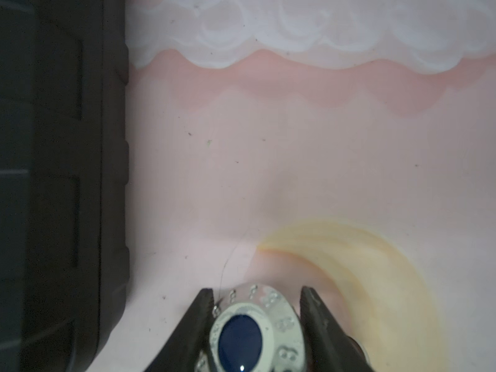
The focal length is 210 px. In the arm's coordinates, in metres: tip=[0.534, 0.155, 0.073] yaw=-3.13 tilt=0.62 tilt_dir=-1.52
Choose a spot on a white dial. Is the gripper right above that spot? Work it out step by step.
White dial: at (250, 334)
Where the gripper would land: (256, 300)
Gap right in the image ≈ -0.001 m
Gap up in the image ≈ -0.001 m
Image right, in the arm's axes = (cos(yaw), sin(yaw)) = (cos(-3.13), sin(-3.13)) = (-1.000, -0.012)
Image up, in the arm's axes = (-sin(yaw), cos(yaw)) = (0.012, -1.000)
Move = gap right × image right + gap up × image up = -0.001 × (-1.000, -0.012) + (-0.001) × (0.012, -1.000) = (0.001, 0.001) m
Goal = tip + move = (0.534, 0.155) + (0.001, 0.001) = (0.535, 0.156) m
Distance to move = √(0.001² + 0.001²) = 0.001 m
Lined up (within 0.02 m)? 0.001 < 0.02, so yes
